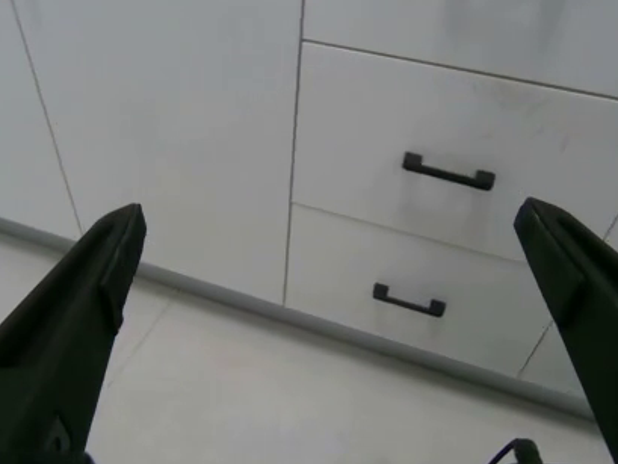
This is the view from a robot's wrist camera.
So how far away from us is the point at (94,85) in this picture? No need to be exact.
The depth at the point at (94,85) is 67 cm.

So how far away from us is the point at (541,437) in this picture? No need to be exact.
The depth at the point at (541,437) is 76 cm.

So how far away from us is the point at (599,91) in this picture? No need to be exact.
The depth at the point at (599,91) is 47 cm.

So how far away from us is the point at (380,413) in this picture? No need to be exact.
The depth at the point at (380,413) is 78 cm.

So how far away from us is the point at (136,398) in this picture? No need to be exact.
The depth at the point at (136,398) is 77 cm.

